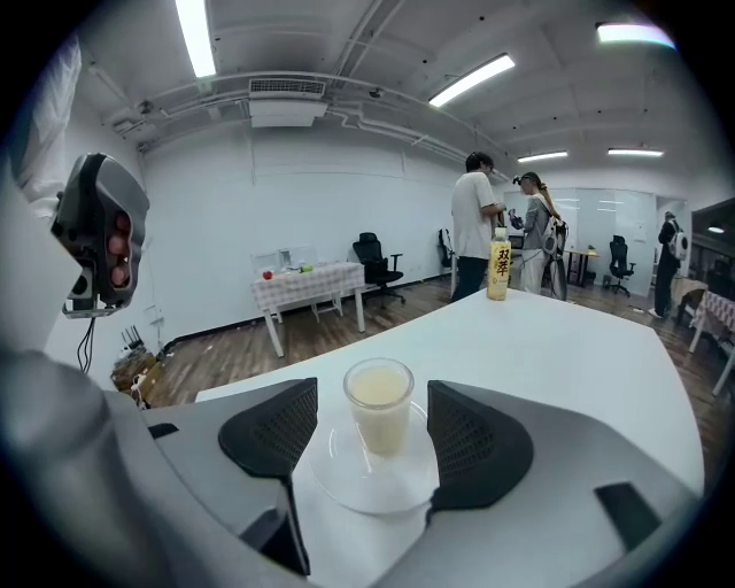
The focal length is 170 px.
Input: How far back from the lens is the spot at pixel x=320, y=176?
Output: 215.4 cm
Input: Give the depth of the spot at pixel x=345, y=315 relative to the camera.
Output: 234.7 cm
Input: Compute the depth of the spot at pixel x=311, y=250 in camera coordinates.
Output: 181.6 cm
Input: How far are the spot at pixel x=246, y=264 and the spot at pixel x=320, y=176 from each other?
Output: 162.1 cm
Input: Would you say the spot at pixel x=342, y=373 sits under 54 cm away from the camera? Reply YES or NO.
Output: YES
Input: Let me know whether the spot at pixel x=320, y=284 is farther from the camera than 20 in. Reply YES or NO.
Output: YES
